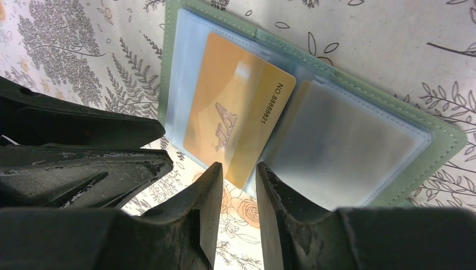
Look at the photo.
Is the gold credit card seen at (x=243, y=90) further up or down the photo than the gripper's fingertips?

In the photo, the gold credit card seen at (x=243, y=90) appears further up.

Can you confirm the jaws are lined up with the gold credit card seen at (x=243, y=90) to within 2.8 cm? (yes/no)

No

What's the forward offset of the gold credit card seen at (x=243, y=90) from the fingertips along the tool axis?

1 in or so.

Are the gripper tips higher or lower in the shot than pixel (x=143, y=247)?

In the shot, the gripper tips appear higher than pixel (x=143, y=247).

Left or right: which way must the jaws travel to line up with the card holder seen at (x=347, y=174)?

Right!

